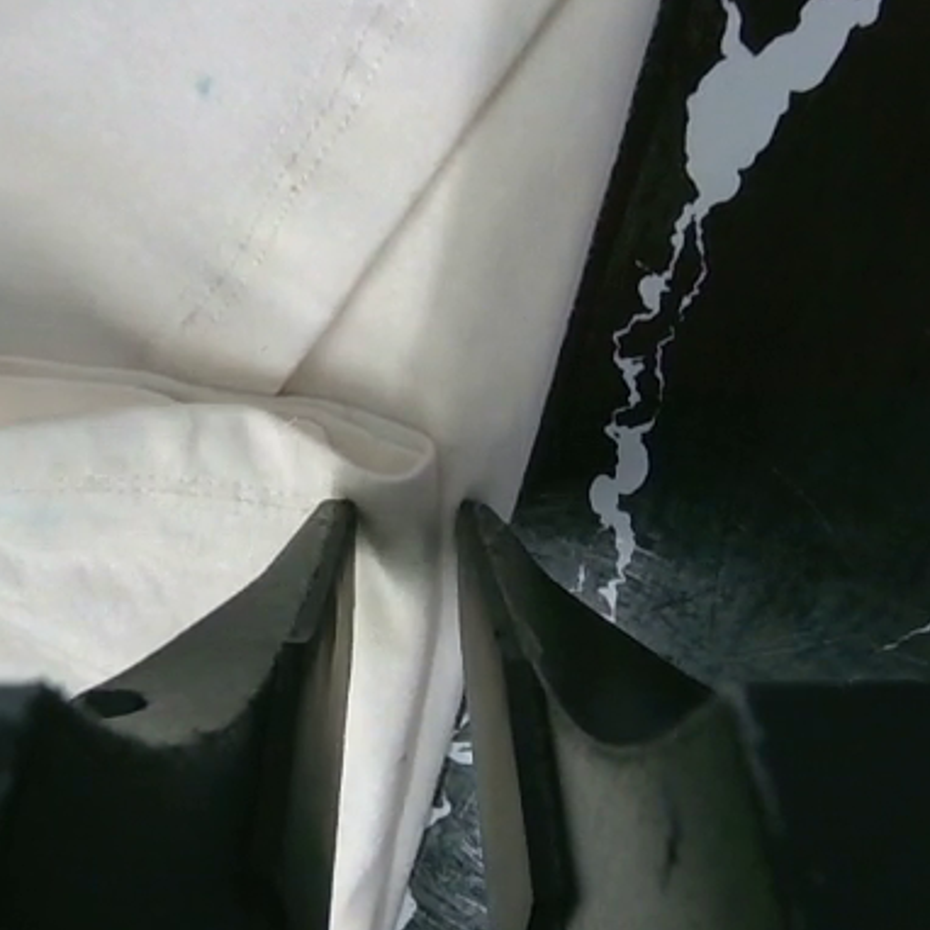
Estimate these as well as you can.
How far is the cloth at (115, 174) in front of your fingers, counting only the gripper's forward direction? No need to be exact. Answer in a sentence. Counting only the direction the gripper points, the cloth is ahead of the jaw tips by 4 cm.
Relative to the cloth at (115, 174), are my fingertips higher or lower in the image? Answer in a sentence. In the image, the fingertips appear lower than the cloth at (115, 174).
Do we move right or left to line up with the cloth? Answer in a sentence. From the hand's current position, the cloth is to the left.
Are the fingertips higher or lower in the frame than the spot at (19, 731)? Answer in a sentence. The fingertips are higher in the frame.
